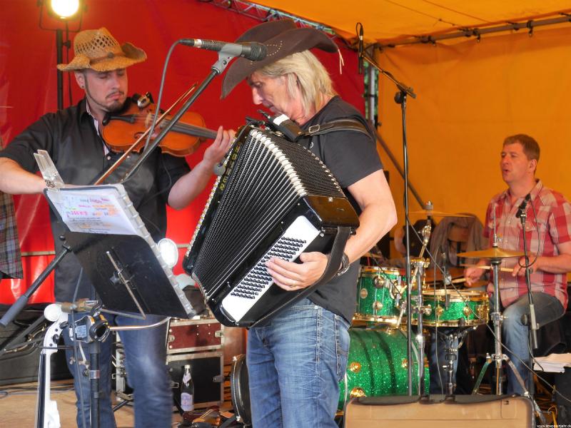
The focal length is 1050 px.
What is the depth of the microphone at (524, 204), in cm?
485.0
